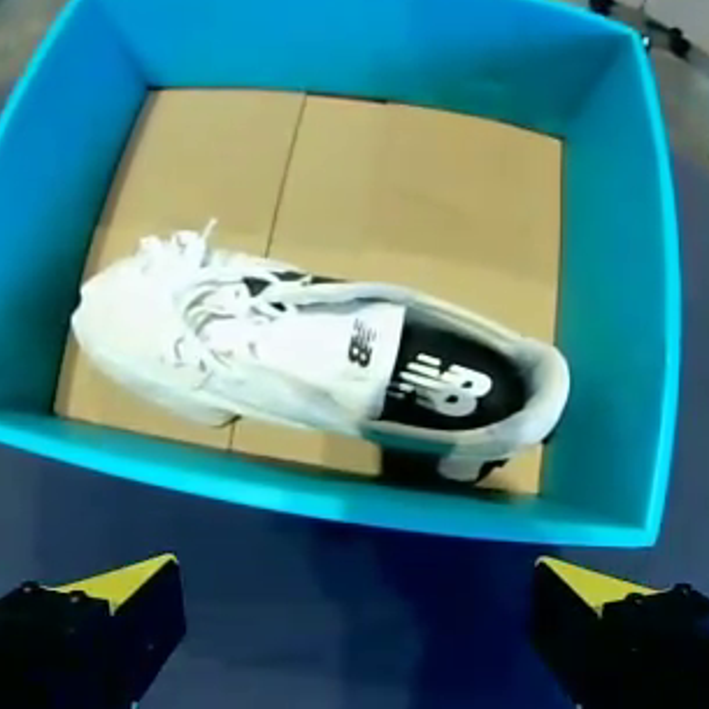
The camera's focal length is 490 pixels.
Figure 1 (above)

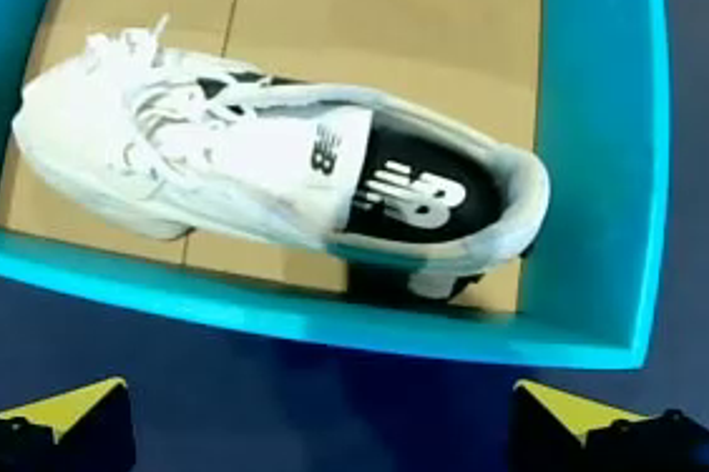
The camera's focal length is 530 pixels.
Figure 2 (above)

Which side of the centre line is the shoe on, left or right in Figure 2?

Left.

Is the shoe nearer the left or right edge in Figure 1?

Left.

